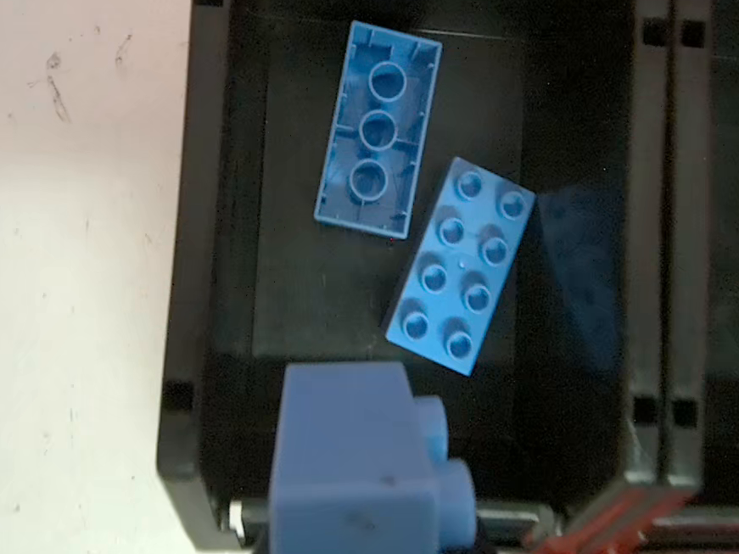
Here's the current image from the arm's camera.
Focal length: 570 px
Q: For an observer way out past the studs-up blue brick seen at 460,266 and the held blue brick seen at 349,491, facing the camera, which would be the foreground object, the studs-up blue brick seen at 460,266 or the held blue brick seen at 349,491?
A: The studs-up blue brick
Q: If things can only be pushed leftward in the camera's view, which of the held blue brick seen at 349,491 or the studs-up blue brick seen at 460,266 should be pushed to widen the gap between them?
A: The held blue brick
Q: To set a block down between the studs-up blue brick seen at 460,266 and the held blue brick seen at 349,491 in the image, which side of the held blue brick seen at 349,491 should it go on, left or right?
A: Right
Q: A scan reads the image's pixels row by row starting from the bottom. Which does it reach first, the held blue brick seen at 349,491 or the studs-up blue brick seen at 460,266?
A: The held blue brick
